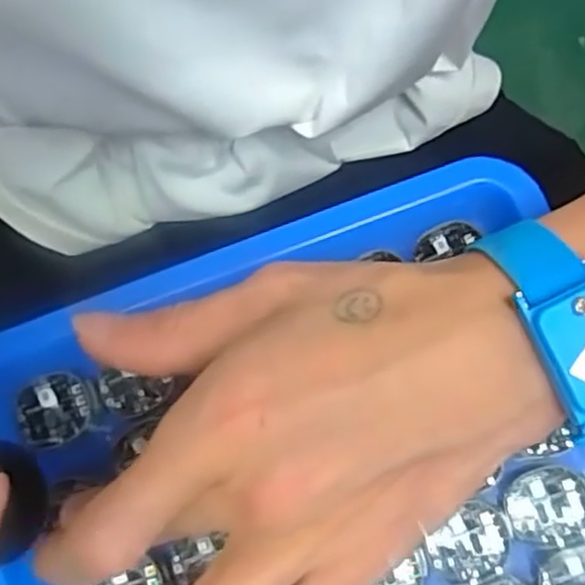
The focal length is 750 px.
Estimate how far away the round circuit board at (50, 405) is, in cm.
25.5
